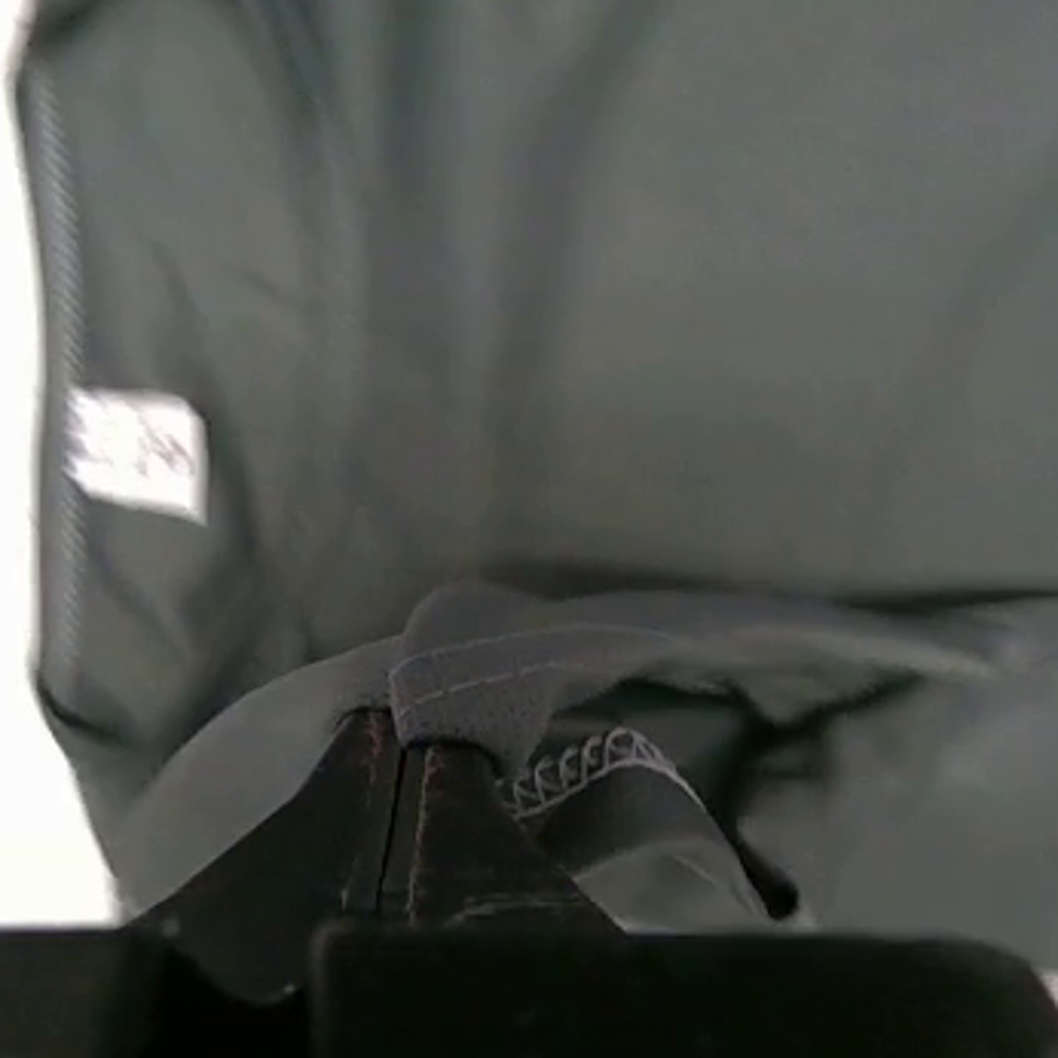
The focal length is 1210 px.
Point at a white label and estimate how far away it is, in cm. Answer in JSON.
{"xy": [133, 451], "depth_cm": 25.5}
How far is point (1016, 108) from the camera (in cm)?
23.3
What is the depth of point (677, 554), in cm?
26.0
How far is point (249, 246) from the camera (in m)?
0.24
